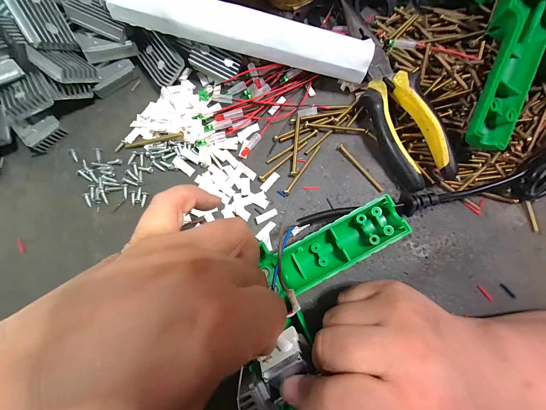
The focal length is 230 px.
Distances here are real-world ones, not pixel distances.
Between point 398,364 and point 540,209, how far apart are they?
0.721ft

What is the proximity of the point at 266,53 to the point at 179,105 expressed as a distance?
3.64 inches

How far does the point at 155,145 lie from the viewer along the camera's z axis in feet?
0.717

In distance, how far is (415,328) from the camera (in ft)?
0.395

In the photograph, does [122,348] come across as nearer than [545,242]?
Yes

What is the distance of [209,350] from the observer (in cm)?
7.4

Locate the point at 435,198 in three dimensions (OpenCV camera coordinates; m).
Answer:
(0.131, -0.005, 0.189)

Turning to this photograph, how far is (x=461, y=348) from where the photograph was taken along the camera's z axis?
126mm

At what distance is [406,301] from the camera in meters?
0.136

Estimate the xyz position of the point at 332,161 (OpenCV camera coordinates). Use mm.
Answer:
(56, -40, 220)

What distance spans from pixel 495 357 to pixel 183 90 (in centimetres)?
31.1

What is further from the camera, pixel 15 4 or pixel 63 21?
pixel 63 21

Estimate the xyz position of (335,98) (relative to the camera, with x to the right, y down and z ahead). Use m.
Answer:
(0.063, -0.107, 0.236)

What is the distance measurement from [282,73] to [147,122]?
137 millimetres

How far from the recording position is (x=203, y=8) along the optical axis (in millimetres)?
190

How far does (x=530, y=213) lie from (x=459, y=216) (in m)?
0.064

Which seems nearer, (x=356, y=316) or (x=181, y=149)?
(x=356, y=316)

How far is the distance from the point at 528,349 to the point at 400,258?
83 mm

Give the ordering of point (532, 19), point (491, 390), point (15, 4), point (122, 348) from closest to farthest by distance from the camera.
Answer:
1. point (122, 348)
2. point (491, 390)
3. point (15, 4)
4. point (532, 19)

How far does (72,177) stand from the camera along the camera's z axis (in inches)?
8.46

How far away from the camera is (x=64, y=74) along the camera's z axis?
19.5 centimetres

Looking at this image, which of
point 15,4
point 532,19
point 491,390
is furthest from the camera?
point 532,19

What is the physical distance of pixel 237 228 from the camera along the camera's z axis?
127 millimetres
